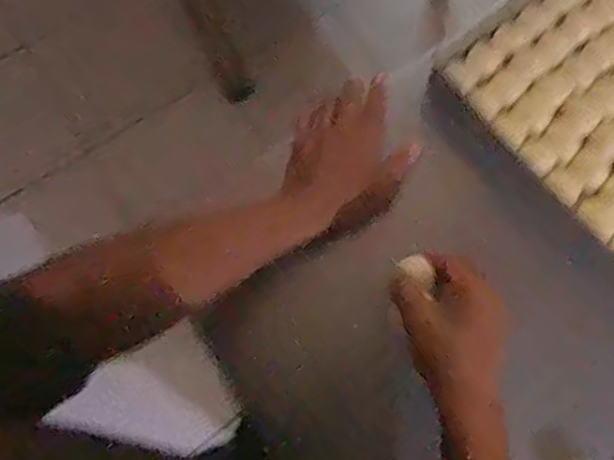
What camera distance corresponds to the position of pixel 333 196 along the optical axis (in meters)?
0.527

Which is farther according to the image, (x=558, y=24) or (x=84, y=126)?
(x=558, y=24)

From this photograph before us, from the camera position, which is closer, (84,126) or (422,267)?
(84,126)

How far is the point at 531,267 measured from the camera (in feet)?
1.701

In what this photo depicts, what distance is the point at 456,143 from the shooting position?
54.6 cm

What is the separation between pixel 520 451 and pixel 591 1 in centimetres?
48.9

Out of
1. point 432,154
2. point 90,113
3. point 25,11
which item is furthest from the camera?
point 432,154

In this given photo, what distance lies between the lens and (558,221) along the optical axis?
1.697 ft

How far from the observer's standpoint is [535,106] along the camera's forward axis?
54.8cm

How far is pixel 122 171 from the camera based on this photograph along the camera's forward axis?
43.3 centimetres

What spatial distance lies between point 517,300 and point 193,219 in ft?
1.022

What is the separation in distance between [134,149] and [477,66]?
35.4 centimetres

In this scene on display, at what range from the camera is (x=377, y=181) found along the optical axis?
0.535 metres

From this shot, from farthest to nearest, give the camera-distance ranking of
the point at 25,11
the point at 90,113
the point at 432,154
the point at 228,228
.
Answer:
the point at 432,154, the point at 228,228, the point at 90,113, the point at 25,11

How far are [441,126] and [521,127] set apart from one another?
0.283 feet

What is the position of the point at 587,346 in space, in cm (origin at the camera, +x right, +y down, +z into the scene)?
(26.7, 11.0, 50.6)

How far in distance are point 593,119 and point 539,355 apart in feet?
0.833

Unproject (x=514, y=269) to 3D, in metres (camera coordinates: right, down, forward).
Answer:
(0.204, 0.038, 0.523)

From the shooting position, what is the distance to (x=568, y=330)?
20.08 inches

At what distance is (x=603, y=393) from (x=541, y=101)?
0.295 m

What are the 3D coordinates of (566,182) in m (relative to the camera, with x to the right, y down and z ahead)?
(0.266, -0.048, 0.529)

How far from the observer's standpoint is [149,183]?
449 millimetres
